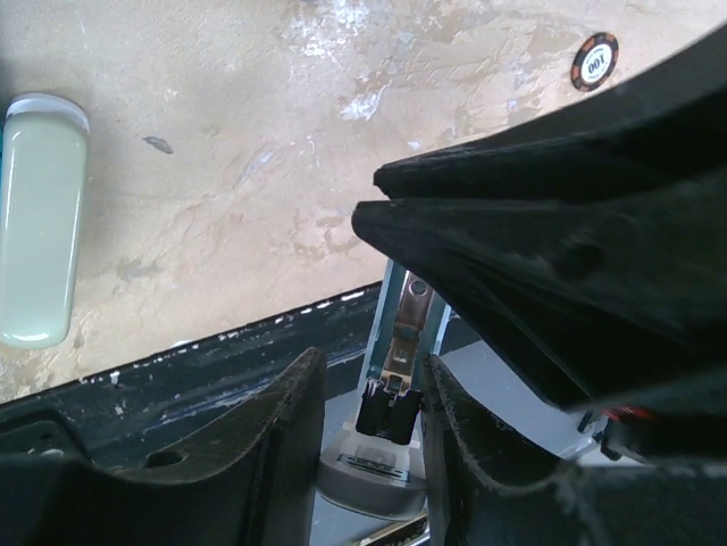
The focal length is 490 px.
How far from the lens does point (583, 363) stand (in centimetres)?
8.6

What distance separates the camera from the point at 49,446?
0.330 meters

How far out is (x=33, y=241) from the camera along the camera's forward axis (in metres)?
0.210

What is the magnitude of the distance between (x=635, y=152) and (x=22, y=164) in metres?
0.214

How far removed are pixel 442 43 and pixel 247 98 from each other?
0.380 ft

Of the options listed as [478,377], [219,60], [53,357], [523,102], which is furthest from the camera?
[478,377]

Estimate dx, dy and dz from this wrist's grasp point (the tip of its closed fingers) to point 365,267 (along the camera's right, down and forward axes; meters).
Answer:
(-0.001, -0.029, 0.215)

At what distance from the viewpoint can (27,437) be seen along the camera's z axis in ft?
1.049

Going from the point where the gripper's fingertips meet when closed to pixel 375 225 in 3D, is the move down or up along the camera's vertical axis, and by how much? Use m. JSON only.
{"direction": "up", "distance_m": 0.038}

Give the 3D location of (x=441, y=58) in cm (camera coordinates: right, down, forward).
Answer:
(4.6, -12.6, 28.4)

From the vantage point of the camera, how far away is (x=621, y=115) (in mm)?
87

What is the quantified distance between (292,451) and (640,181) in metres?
0.074

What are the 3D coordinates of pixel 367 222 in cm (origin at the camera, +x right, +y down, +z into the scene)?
(0.1, -1.4, 13.4)

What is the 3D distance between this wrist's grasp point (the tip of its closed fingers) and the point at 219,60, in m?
0.172

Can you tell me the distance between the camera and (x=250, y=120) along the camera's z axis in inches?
10.34

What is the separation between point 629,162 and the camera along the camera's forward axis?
0.085 meters

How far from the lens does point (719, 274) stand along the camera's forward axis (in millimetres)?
61

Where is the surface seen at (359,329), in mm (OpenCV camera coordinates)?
(-3, 46, 400)

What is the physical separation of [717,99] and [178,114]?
0.767ft

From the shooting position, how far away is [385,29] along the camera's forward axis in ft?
0.854

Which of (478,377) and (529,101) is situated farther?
(478,377)

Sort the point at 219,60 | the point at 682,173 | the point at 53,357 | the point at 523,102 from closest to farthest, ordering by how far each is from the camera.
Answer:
the point at 682,173 → the point at 219,60 → the point at 53,357 → the point at 523,102

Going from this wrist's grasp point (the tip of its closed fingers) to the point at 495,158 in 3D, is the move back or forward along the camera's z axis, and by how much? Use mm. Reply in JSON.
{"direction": "back", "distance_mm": 42}

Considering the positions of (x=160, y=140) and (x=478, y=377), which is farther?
(x=478, y=377)

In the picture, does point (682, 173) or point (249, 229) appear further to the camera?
point (249, 229)

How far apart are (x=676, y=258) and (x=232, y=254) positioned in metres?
0.274

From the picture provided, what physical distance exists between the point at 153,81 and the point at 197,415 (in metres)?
0.241
